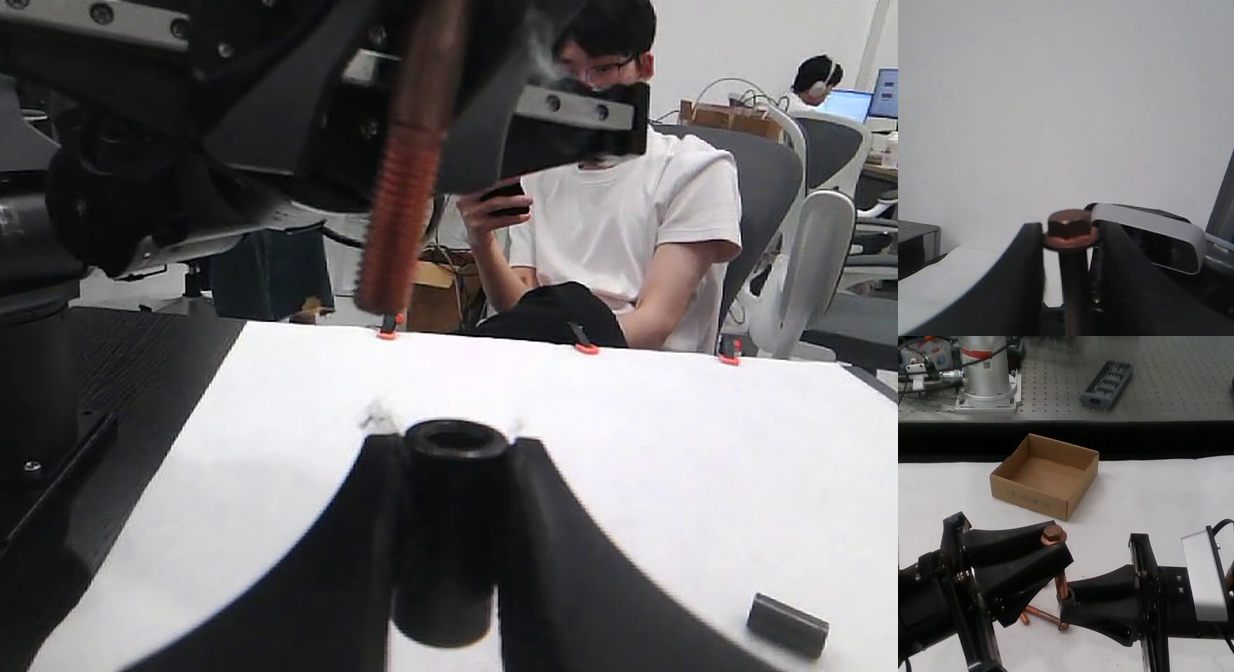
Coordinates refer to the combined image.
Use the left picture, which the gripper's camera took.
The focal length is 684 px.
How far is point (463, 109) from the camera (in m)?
0.129
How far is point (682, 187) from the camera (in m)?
1.001
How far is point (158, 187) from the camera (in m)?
0.254
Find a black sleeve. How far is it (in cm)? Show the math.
Position in the image: (787, 625)
Edges: (778, 646), (795, 608)
Apparent span = sqrt((795 - 778)**2 + (646 - 608)**2) = 42 px
True span ~ 2.0 cm
Depth = focal length * true span / apparent span = 684 * 2.0 / 42 = 32.6 cm
